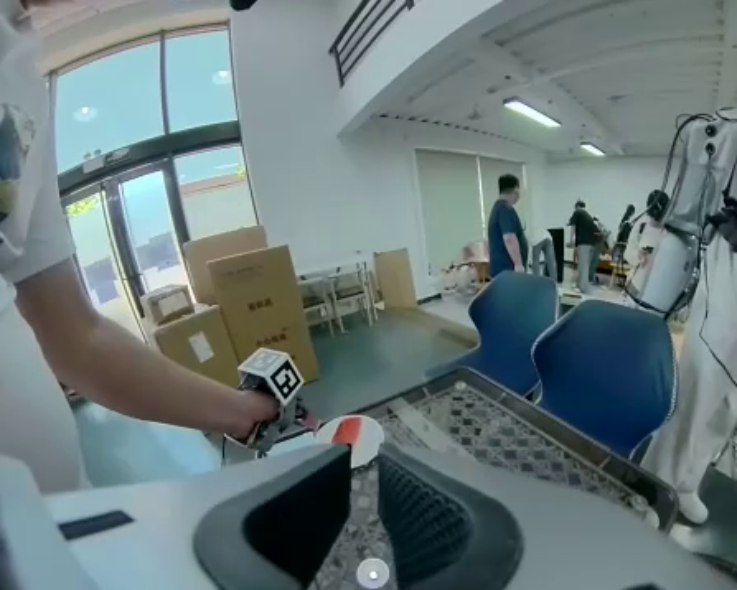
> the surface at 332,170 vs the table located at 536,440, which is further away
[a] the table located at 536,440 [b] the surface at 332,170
[b] the surface at 332,170
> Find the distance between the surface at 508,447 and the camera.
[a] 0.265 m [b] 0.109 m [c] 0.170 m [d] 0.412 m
[d] 0.412 m
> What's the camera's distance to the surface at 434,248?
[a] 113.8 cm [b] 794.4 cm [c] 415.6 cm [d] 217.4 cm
[c] 415.6 cm
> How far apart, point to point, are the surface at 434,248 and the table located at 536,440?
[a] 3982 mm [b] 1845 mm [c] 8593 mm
[a] 3982 mm
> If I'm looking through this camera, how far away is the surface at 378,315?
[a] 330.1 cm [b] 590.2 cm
[a] 330.1 cm
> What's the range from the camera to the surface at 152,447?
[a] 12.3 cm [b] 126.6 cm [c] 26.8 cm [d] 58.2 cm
[b] 126.6 cm
